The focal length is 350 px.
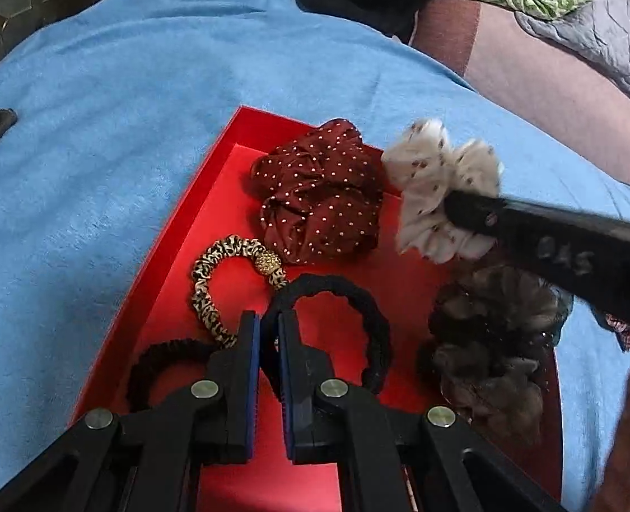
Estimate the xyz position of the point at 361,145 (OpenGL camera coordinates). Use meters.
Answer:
(0.032, 0.072, -0.220)

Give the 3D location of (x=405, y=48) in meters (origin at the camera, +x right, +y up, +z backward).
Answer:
(0.161, 0.338, -0.486)

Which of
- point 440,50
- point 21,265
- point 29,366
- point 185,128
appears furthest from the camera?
point 440,50

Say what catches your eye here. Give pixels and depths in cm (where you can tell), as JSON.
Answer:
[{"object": "small black scrunchie", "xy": [166, 361], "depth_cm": 13.6}, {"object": "red tray", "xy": [182, 250], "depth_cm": 17.5}, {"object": "blue bedspread", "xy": [93, 92], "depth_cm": 23.8}, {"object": "leopard-print hair tie", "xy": [215, 288]}, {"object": "grey-brown scrunchie", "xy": [490, 344], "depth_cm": 14.8}, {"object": "black braided hair tie", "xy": [344, 306]}]

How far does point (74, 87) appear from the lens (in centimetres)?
23.6

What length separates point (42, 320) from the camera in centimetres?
13.1

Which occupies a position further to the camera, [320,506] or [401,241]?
[401,241]

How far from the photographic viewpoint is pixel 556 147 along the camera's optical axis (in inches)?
19.17

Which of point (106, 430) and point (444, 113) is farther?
point (444, 113)

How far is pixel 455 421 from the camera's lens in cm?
7.1

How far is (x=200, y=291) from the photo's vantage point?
15.7 cm

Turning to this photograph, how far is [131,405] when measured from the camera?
0.395ft

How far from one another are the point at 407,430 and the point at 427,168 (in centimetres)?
13.3

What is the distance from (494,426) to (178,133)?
27.5cm

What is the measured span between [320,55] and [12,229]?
0.39 m

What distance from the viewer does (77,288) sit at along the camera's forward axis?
14.7 centimetres

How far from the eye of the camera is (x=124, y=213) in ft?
0.59

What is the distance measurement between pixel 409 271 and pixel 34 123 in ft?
1.03
